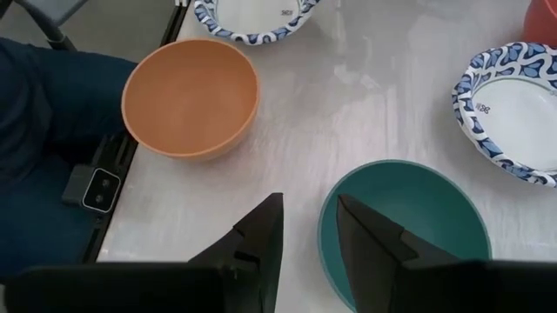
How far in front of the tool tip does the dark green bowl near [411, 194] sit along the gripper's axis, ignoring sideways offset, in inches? Around 6.8 inches
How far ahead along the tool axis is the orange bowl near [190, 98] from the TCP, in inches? Around 10.9 inches
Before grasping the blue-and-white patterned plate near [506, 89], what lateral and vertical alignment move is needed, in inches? 11.5 inches to the right / 0.3 inches up
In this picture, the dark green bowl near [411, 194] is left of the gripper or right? Right
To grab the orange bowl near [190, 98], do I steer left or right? Left
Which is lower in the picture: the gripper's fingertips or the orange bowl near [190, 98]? The gripper's fingertips
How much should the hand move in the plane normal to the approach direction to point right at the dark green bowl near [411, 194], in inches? 5.0 inches to the right / 3.4 inches down
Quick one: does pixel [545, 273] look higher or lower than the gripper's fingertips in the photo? Lower
